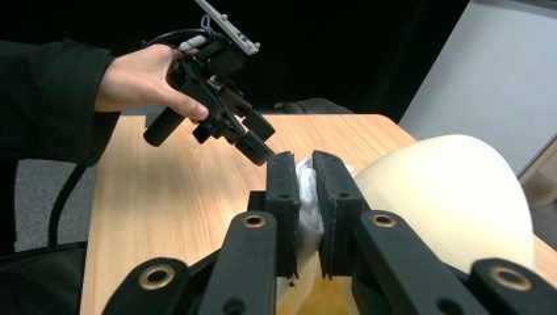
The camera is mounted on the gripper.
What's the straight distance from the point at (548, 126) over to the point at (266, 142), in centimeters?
approx. 135.6 cm

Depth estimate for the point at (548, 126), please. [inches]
approx. 47.0 in

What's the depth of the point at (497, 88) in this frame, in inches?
approx. 53.3 in

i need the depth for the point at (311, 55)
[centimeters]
approx. 165.5 cm

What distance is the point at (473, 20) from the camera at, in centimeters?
approx. 143.0 cm

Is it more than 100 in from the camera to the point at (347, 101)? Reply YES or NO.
NO

